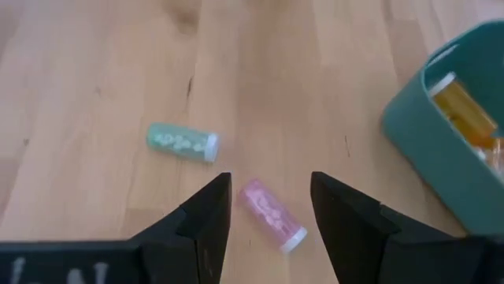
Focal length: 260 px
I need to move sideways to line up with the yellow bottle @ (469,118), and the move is 199 mm right.
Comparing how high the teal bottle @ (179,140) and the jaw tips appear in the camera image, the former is higher.
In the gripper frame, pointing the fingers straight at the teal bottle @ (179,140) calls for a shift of 73 mm left and 22 mm down.
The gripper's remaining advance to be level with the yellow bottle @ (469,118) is 139 mm.
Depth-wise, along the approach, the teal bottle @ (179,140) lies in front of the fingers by 113 mm.
